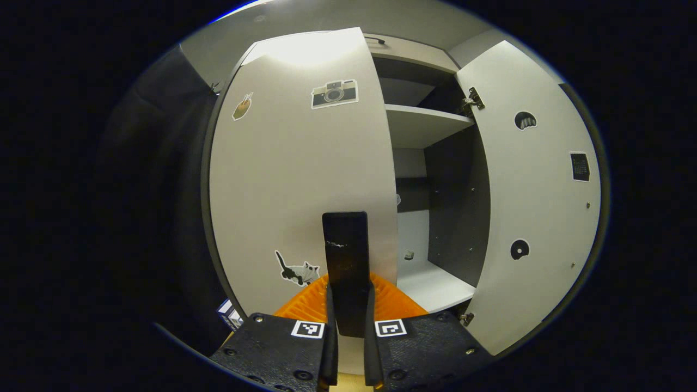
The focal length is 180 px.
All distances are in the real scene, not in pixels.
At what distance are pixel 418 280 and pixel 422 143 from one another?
0.449 m

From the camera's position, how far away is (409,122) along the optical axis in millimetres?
308

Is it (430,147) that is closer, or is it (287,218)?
(287,218)

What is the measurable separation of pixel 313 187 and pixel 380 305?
130 mm

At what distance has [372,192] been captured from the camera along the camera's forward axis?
0.153 meters

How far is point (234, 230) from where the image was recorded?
187 millimetres

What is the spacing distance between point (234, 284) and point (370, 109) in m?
0.321

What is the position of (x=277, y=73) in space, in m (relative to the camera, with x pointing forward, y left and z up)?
(0.179, 0.106, 0.213)

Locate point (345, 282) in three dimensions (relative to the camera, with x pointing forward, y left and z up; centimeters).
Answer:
(11.5, 0.2, -7.0)

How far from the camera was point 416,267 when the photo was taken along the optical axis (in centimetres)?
50.8

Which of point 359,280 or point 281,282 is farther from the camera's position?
point 281,282

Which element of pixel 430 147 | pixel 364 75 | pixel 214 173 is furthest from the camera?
pixel 430 147

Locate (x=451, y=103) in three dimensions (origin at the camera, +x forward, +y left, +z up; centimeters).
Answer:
(30.9, -25.1, 26.2)

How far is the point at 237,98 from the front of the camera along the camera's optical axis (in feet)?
0.619

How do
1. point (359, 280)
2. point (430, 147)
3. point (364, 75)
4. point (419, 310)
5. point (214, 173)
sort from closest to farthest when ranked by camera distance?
point (419, 310), point (359, 280), point (364, 75), point (214, 173), point (430, 147)

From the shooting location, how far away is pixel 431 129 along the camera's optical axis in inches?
13.44

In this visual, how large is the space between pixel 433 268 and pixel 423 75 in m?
0.626

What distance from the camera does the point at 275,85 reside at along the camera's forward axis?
179 millimetres

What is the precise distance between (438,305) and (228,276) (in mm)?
408

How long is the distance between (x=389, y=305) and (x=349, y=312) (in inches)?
1.89

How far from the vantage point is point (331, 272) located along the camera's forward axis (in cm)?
11.6

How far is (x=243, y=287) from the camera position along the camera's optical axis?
0.628 feet

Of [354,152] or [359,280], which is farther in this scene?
[354,152]
